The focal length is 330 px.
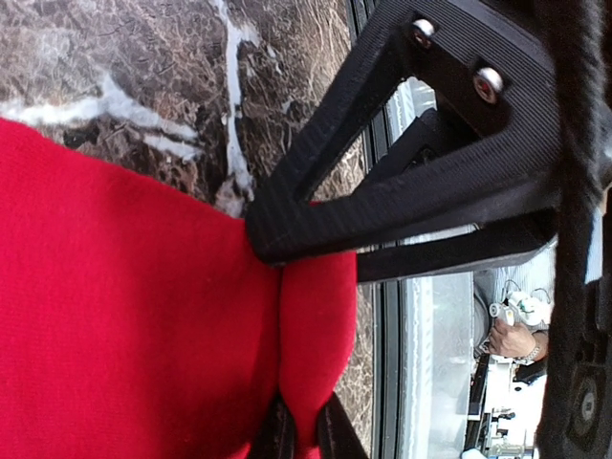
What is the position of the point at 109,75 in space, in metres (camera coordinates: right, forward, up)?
(-0.043, 0.061, 0.035)

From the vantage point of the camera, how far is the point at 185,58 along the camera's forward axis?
79 millimetres

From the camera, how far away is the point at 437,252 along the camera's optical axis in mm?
95

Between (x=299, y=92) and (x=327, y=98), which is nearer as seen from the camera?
(x=327, y=98)

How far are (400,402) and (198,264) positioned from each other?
0.620 feet

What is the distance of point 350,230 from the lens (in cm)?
6.9

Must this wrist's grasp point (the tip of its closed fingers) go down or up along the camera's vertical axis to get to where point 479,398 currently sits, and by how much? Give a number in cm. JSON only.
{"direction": "down", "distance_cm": 30.6}

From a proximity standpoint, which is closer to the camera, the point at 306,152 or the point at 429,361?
the point at 306,152

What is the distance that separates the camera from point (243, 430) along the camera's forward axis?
74 mm

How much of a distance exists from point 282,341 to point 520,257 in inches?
3.04

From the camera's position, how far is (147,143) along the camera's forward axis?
0.227ft

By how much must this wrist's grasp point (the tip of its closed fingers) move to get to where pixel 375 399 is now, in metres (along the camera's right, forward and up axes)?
(0.040, 0.068, -0.039)

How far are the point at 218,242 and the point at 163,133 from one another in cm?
3.0

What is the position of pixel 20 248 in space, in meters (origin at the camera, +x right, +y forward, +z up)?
(-0.045, 0.040, -0.003)

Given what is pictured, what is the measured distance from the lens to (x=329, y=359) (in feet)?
0.26

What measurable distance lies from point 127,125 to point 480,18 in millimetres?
82

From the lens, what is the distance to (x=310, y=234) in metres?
0.07

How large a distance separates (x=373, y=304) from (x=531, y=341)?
808 mm

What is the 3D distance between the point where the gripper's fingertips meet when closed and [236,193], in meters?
0.07

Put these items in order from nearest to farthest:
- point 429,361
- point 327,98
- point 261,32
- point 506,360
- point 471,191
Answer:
point 471,191 < point 327,98 < point 261,32 < point 429,361 < point 506,360

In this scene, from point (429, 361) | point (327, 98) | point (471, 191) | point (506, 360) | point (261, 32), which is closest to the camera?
point (471, 191)

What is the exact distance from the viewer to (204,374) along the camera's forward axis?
6.6cm

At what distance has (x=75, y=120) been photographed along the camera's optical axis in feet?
0.18

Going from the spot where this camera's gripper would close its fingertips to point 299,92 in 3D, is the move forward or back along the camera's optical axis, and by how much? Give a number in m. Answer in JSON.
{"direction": "forward", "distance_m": 0.037}

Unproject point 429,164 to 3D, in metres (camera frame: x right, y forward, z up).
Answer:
(0.026, 0.061, 0.013)

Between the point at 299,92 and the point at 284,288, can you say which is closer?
the point at 284,288

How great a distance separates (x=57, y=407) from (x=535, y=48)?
0.11 meters
